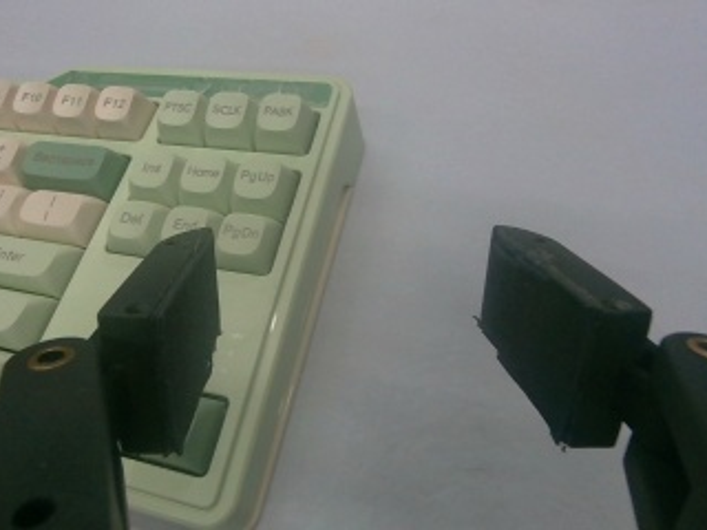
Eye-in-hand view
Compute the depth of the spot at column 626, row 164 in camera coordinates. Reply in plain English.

Seen from the camera, the spot at column 626, row 164 lies at a depth of 18.8 centimetres.

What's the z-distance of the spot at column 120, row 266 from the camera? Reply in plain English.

The spot at column 120, row 266 lies at roughly 14.7 centimetres from the camera.

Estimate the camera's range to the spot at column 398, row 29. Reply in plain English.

In this image, the depth of the spot at column 398, row 29 is roughly 24.3 centimetres.

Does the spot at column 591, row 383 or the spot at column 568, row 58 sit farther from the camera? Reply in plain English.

Ranking the spot at column 591, row 383 and the spot at column 568, row 58 by depth, the farther comes out as the spot at column 568, row 58.

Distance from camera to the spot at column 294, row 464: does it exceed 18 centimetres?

No

